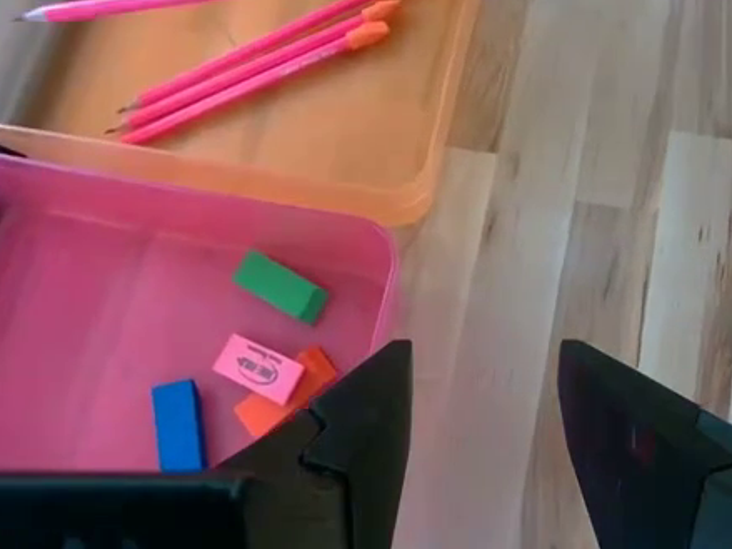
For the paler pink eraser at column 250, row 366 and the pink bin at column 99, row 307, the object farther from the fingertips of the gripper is the pink bin.
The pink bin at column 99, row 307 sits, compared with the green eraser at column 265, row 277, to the left in the photo.
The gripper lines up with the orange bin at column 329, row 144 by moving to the left.
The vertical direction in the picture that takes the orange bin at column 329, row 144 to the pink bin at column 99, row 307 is down.
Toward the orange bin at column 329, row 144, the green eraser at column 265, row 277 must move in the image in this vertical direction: up.
